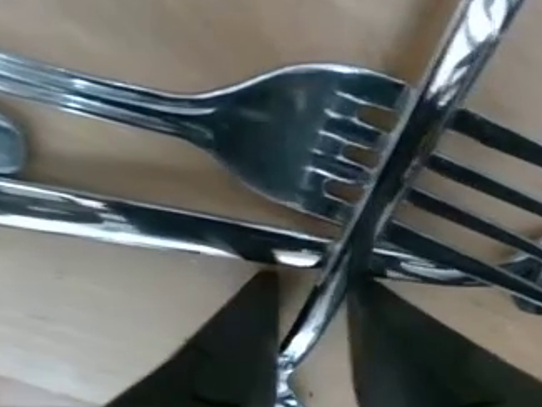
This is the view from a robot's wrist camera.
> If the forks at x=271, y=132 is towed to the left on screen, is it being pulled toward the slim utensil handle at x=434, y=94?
no
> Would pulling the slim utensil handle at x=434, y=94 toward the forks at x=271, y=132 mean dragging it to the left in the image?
yes
